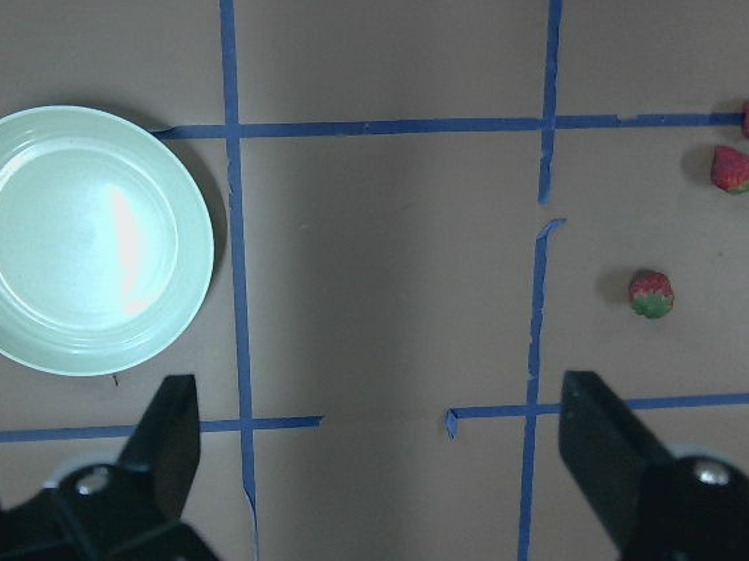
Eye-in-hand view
1. Gripper-frame vertical error to the strawberry near (x=729, y=169)? Use a full sentence.
For the arm to point straight at the strawberry near (x=729, y=169), its up/down shift in the gripper's own frame is 2.7 cm up.
2. Could you tell me how far to the left or right the strawberry near (x=729, y=169) is from the fingers? Use a full sentence.
The left-right offset of the strawberry near (x=729, y=169) with respect to the end effector is 28.0 cm to the right.
3. How far in the gripper's pointing direction does the strawberry near (x=729, y=169) lie beyond the fingertips? Use a full sentence.
To be level with the strawberry near (x=729, y=169), the gripper must still advance 32.7 cm.
